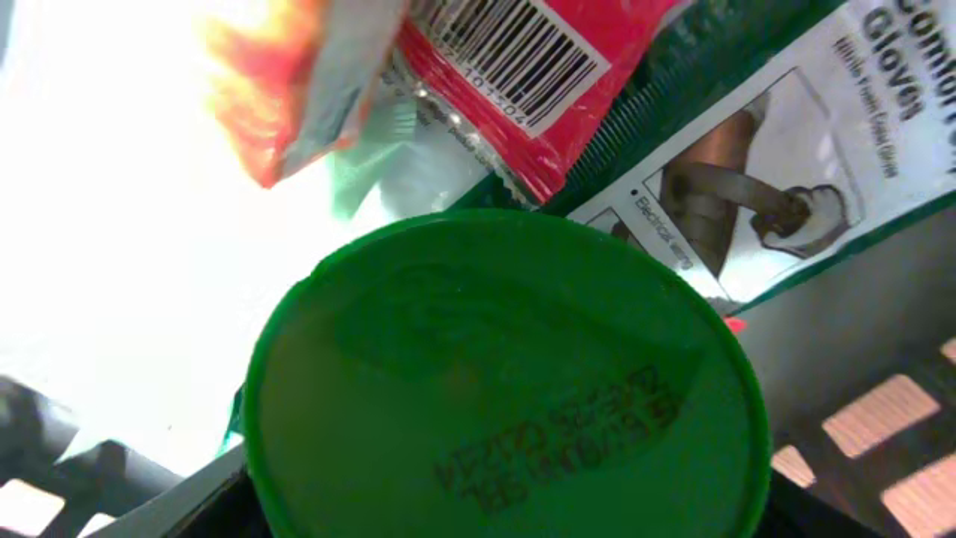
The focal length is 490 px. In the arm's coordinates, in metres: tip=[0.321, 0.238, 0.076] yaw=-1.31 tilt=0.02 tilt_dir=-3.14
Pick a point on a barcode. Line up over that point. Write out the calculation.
Barcode: at (514, 54)
Spot straight below the gripper: (478, 363)
Error right in the image ~ 0.006 m
Error up in the image ~ 0.068 m
Image right, in the arm's axes = (cos(yaw), sin(yaw)) = (cos(-1.31), sin(-1.31)) = (0.258, -0.966)
Image up, in the arm's axes = (-sin(yaw), cos(yaw)) = (0.966, 0.258)
Move = error right * image right + error up * image up = 0.006 * (0.258, -0.966) + 0.068 * (0.966, 0.258) = (0.067, 0.012) m
Goal = tip + move = (0.321, 0.238) + (0.067, 0.012) = (0.388, 0.250) m
Distance to move = sqrt(0.067**2 + 0.012**2) = 0.068 m
Lined up already (within 0.02 m)? 0.068 >= 0.02, so no
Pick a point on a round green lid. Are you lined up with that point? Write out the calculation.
Round green lid: at (508, 390)
Spot straight below the gripper: (478, 363)
Error right in the image ~ 0.005 m
Error up in the image ~ 0.029 m (as if seen from straight overhead; perspective puts the point's pixel below the landing spot)
Image right, in the arm's axes = (cos(yaw), sin(yaw)) = (cos(-1.31), sin(-1.31)) = (0.258, -0.966)
Image up, in the arm's axes = (-sin(yaw), cos(yaw)) = (0.966, 0.258)
Move = error right * image right + error up * image up = 0.005 * (0.258, -0.966) + 0.029 * (0.966, 0.258) = (0.029, 0.003) m
Goal = tip + move = (0.321, 0.238) + (0.029, 0.003) = (0.350, 0.241) m
Distance to move = sqrt(0.029**2 + 0.003**2) = 0.029 m
Lined up (within 0.02 m)? 0.029 >= 0.02, so no
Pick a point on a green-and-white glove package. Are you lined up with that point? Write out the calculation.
Green-and-white glove package: at (777, 165)
Spot straight below the gripper: (478, 363)
Error right in the image ~ 0.069 m
Error up in the image ~ 0.045 m
Image right, in the arm's axes = (cos(yaw), sin(yaw)) = (cos(-1.31), sin(-1.31)) = (0.258, -0.966)
Image up, in the arm's axes = (-sin(yaw), cos(yaw)) = (0.966, 0.258)
Move = error right * image right + error up * image up = 0.069 * (0.258, -0.966) + 0.045 * (0.966, 0.258) = (0.061, -0.055) m
Goal = tip + move = (0.321, 0.238) + (0.061, -0.055) = (0.382, 0.183) m
Distance to move = sqrt(0.061**2 + (-0.055)**2) = 0.082 m
Lined up (within 0.02 m)? 0.082 >= 0.02, so no
